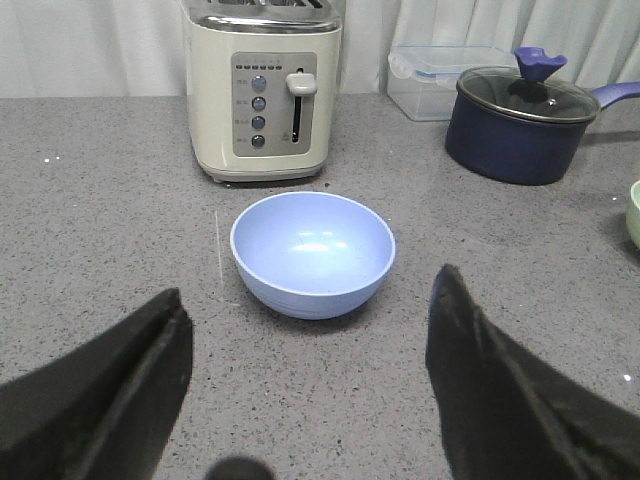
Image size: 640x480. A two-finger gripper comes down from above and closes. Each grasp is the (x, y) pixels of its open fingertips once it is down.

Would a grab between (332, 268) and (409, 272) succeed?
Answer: Yes

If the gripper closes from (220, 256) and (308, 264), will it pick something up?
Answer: Yes

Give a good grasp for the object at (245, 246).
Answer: [[206, 262], [313, 278]]

